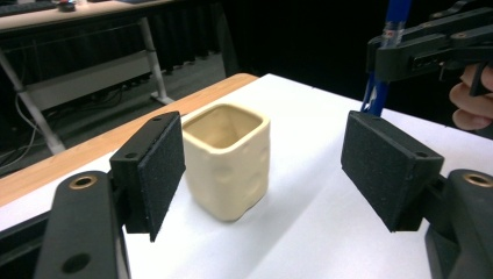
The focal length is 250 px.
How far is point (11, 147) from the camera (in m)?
1.471
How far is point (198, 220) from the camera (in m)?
0.297
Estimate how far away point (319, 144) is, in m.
0.396
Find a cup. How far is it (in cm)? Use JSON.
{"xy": [229, 158], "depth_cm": 22.9}
